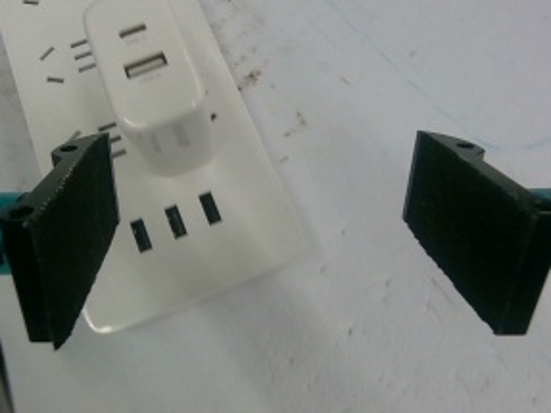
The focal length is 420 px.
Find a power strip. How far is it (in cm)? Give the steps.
Location: (206, 233)
Edges: (35, 145), (235, 84)
Size in pixels = √((235 − 35)² + (145 − 84)²) = 209 px
Physical size ≈ 8.5 cm
Depth = focal length × physical size ÷ size in pixels = 420 × 8.5 ÷ 209 = 17.1 cm
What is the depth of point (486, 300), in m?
0.084
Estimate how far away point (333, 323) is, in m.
0.176
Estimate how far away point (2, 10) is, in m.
0.186
